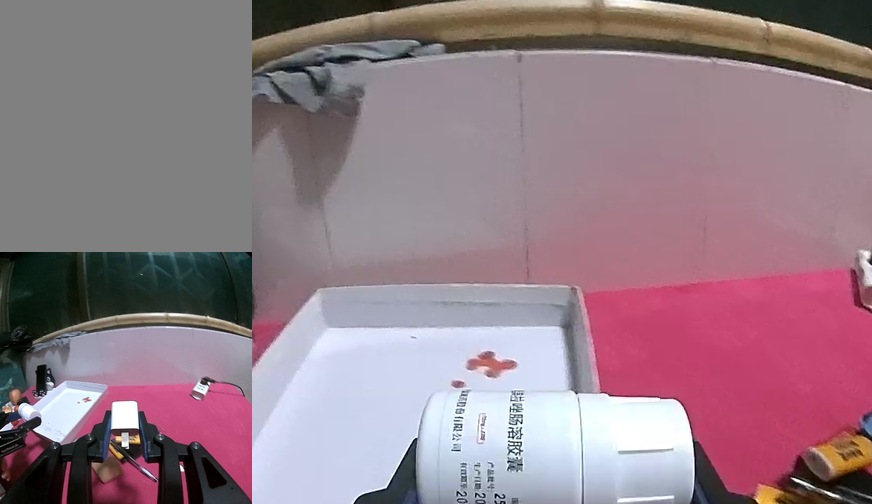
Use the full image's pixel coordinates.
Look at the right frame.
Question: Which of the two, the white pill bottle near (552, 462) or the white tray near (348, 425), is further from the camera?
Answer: The white tray

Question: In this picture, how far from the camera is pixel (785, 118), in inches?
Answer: 19.3 in

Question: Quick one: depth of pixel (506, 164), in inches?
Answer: 17.7 in

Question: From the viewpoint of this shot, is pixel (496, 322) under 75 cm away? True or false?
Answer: True

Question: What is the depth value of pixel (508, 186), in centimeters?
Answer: 45.6 cm

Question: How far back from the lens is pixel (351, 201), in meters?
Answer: 0.426 m

